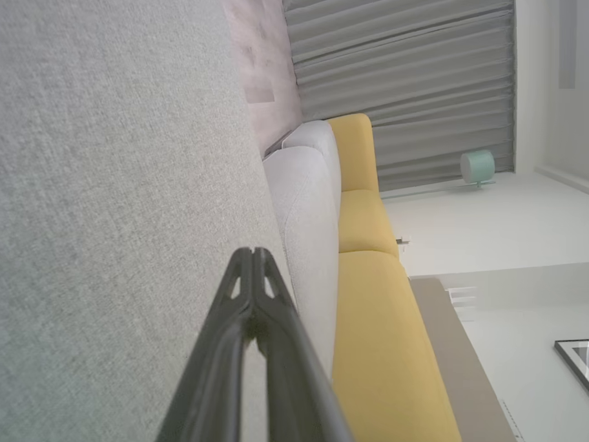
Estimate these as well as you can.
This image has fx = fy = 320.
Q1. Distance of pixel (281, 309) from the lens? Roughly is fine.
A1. Roughly 8 centimeters

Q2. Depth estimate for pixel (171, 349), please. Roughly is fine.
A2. Roughly 16 centimeters

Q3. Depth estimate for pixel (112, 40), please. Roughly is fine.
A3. Roughly 15 centimeters

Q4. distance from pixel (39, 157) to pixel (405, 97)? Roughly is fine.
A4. Roughly 378 centimeters

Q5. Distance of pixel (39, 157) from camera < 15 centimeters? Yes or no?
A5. Yes

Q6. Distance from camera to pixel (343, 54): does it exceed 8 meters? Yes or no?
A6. No

